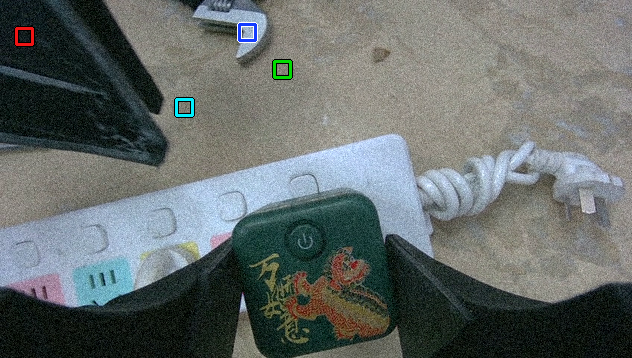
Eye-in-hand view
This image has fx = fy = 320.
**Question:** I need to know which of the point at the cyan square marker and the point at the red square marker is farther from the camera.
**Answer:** The point at the cyan square marker.

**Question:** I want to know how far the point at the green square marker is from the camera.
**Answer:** 26.6 centimetres.

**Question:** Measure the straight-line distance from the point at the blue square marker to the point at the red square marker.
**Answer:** 18.4 centimetres.

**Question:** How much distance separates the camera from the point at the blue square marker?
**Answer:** 26.6 centimetres.

